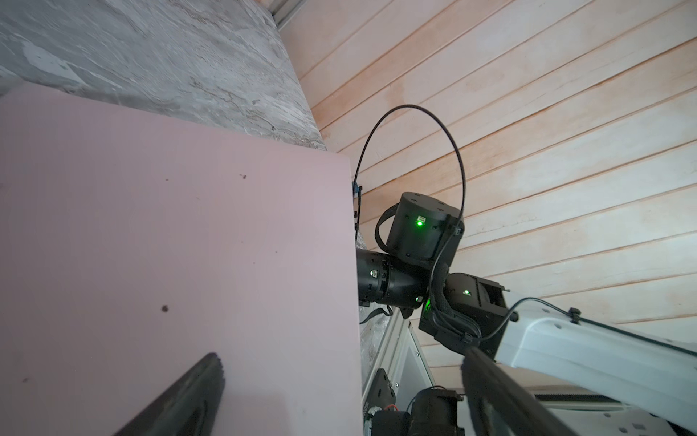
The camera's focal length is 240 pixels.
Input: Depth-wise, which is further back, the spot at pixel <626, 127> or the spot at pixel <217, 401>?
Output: Comparing how far the spot at pixel <626, 127> and the spot at pixel <217, 401> are from the camera, the farther is the spot at pixel <626, 127>.
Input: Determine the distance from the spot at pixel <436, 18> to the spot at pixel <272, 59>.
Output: The estimated distance from the spot at pixel <272, 59> to the spot at pixel <436, 18> is 33.3 centimeters.
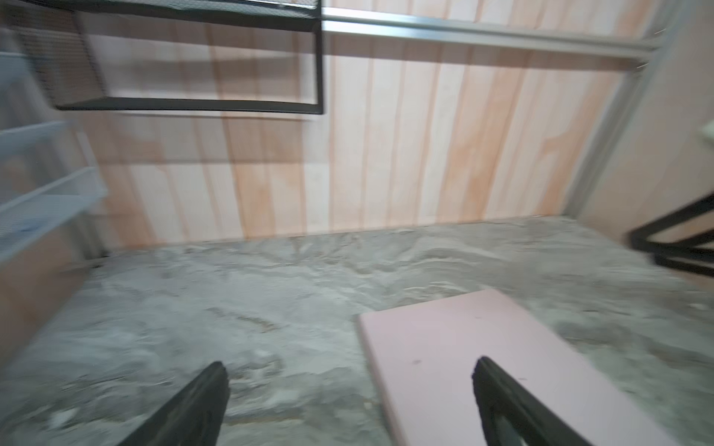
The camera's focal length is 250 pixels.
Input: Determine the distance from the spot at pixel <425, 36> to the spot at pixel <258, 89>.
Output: The estimated distance from the spot at pixel <258, 89> to the spot at pixel <425, 36> is 31.6 centimeters.
